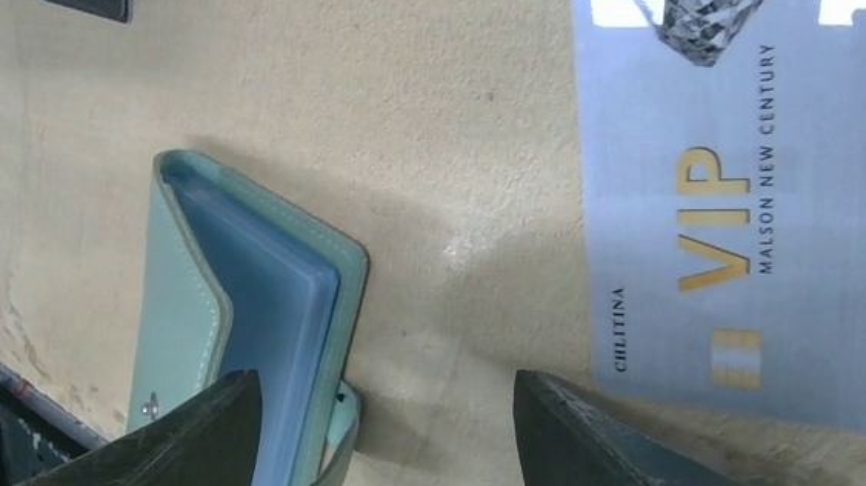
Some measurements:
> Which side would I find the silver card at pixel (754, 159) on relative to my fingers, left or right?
right
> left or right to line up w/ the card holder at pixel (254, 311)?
left
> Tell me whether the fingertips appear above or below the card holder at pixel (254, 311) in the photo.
below
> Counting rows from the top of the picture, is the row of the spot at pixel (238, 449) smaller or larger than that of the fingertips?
larger
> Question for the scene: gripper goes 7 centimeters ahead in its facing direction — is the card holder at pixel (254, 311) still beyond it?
no
